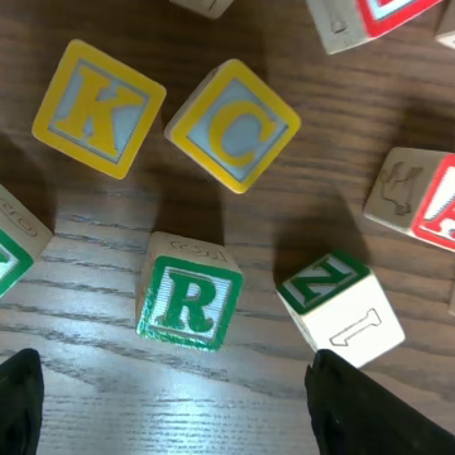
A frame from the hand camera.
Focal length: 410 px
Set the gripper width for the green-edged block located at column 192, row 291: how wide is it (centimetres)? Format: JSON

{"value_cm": 2.9}

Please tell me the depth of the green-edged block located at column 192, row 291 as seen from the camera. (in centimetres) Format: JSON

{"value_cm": 13.4}

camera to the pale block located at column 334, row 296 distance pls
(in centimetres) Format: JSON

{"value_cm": 13.9}

